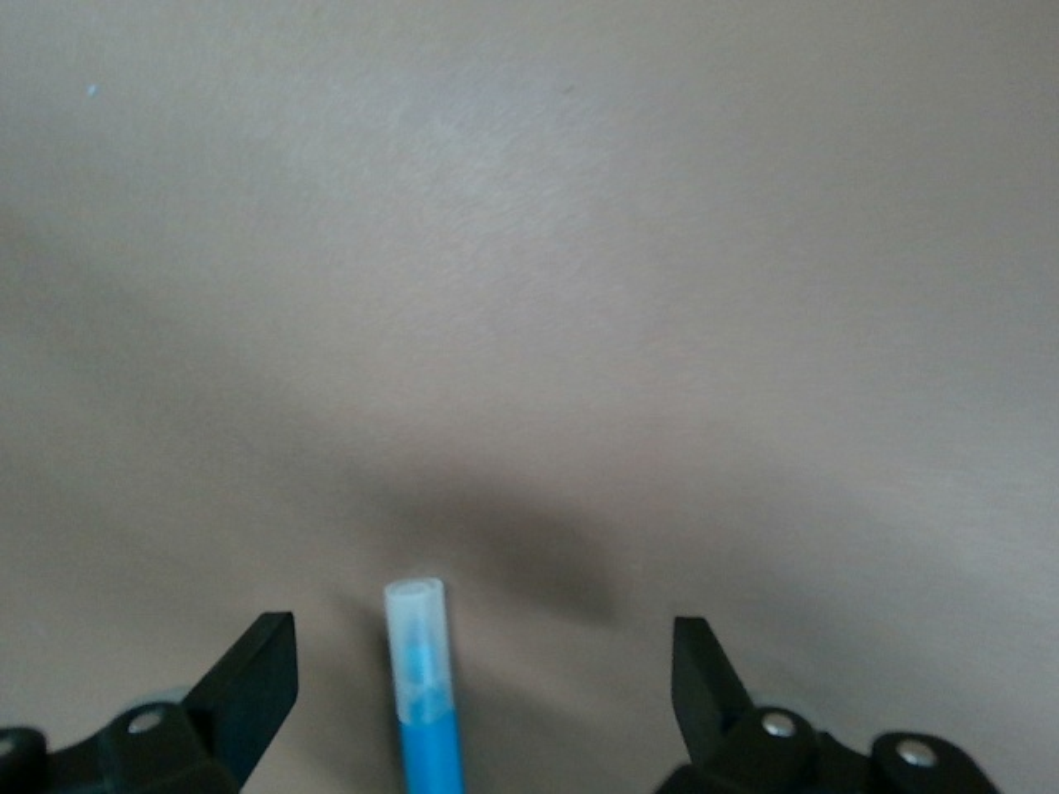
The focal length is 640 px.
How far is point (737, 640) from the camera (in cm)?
16.9
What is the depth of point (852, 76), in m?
0.158
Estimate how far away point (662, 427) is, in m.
0.167
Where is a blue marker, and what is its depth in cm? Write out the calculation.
Location: (417, 624)
Edge pixels: (395, 690), (451, 684)
Apparent size = √((451 − 395)² + (690 − 684)²) = 56 px
True size ≈ 1.5 cm
Depth = focal length × true size ÷ apparent size = 640 × 1.5 ÷ 56 = 17.1 cm
